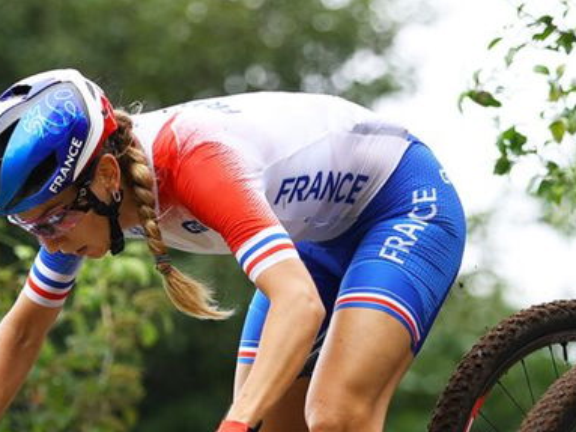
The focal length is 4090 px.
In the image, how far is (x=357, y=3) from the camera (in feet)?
160

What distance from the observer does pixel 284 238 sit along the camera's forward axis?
8338 mm

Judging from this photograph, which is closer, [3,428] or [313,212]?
[313,212]

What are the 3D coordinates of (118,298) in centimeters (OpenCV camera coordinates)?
(-82, 40, 1989)

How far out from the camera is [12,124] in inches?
330

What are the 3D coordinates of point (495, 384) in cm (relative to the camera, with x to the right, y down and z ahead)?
(50, 40, 978)

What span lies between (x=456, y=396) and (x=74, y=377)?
1114 cm

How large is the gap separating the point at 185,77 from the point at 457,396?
35.9m

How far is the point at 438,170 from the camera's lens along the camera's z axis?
32.0ft

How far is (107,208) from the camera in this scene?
8.56m

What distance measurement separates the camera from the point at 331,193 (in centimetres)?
937

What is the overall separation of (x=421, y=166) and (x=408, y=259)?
0.53 metres

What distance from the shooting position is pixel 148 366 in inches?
1566

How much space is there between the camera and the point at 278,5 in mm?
48366

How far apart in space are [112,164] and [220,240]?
2.28 feet

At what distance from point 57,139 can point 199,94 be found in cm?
3640

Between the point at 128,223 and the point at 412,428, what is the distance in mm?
30852

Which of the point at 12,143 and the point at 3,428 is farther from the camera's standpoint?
the point at 3,428

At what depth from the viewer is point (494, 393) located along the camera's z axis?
34.9 ft

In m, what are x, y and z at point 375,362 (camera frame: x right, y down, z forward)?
(0.19, 0.31, 8.75)
